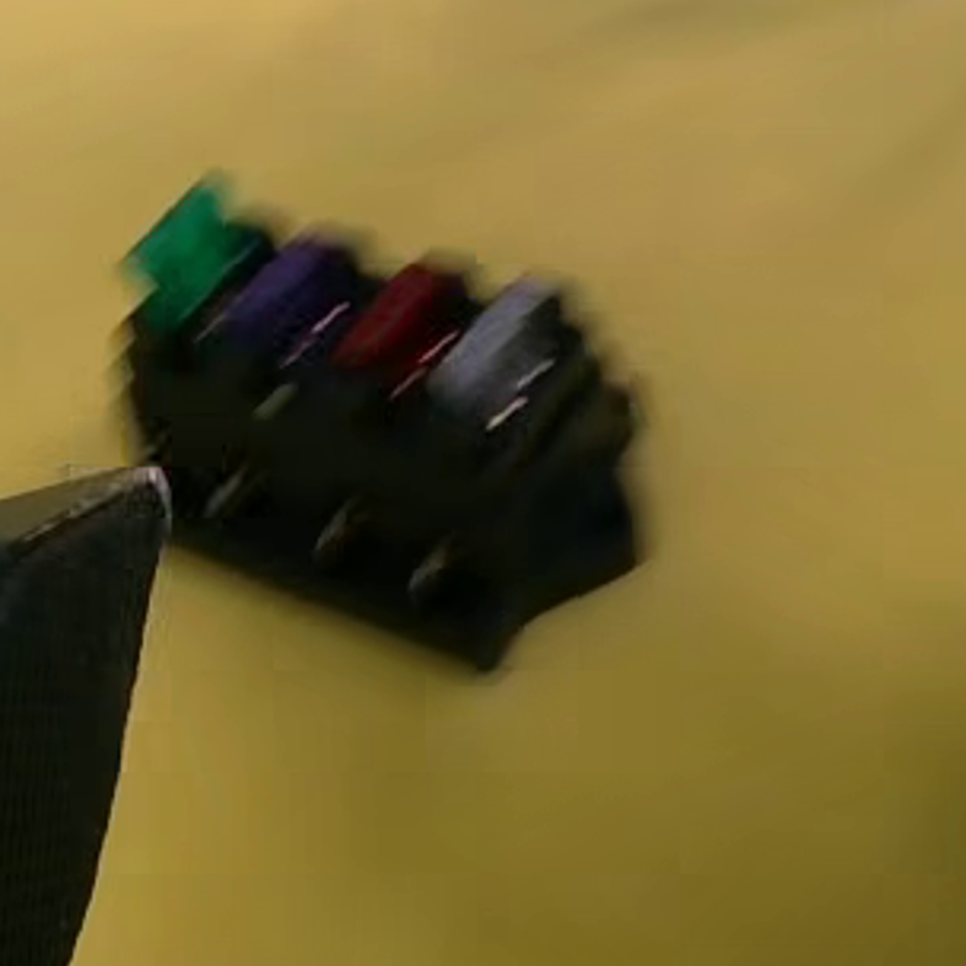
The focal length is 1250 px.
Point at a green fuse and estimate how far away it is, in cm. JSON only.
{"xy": [192, 255], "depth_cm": 17.5}
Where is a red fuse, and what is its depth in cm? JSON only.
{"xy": [417, 306], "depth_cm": 16.5}
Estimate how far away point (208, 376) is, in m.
0.167
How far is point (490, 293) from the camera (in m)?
0.220
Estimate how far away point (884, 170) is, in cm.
23.5
